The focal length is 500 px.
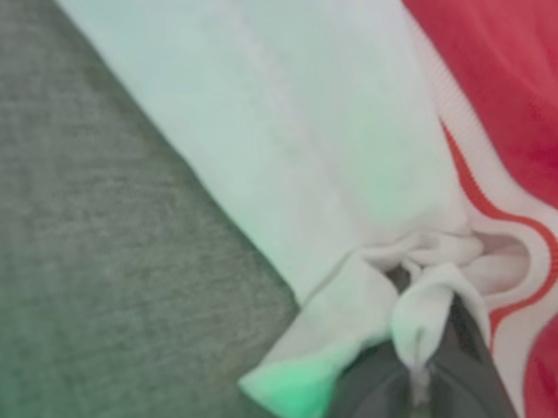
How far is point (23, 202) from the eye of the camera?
8.5 cm

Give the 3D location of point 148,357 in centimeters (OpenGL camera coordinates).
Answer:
(-1.9, -2.3, -8.6)

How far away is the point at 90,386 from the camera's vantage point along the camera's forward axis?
8.3cm

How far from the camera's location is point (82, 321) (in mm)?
85

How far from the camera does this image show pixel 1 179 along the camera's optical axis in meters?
0.085

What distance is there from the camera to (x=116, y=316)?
0.282 ft

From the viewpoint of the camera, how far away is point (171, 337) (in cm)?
8.8

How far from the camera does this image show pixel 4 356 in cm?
8.1

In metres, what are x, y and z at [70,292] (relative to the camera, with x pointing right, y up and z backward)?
(-0.030, -0.012, -0.085)

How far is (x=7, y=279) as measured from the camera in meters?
0.083

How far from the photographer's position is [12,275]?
8.3cm
